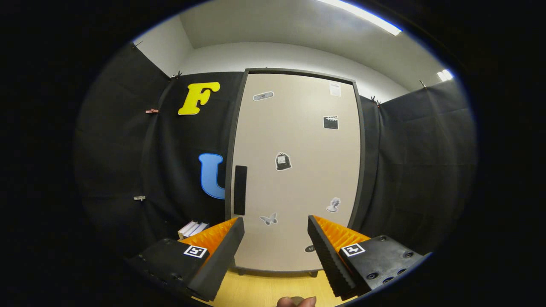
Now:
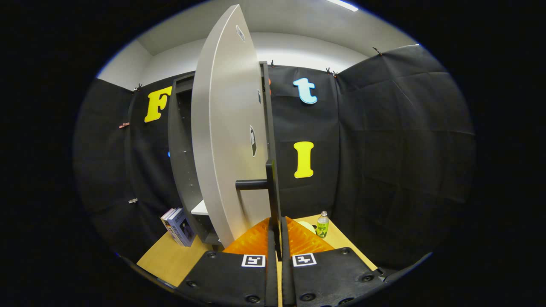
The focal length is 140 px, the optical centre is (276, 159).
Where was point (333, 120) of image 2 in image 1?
[374, 151]
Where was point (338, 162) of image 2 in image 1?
[372, 193]
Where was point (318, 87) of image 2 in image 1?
[365, 115]
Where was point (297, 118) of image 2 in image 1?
hidden
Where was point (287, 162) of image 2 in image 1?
hidden
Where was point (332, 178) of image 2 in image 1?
[363, 207]
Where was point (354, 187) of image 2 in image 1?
[382, 218]
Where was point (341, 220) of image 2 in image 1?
hidden
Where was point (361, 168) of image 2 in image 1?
[394, 199]
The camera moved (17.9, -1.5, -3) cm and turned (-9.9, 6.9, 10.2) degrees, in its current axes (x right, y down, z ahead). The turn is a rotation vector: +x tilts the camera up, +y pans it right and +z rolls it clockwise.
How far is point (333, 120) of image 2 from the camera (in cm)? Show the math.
In image 1: (374, 151)
Lens distortion: too large to triangulate
Depth by eye ≈ 96.0 cm
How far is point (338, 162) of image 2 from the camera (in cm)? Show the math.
In image 1: (372, 193)
Lens distortion: too large to triangulate
Depth by eye ≈ 100.6 cm
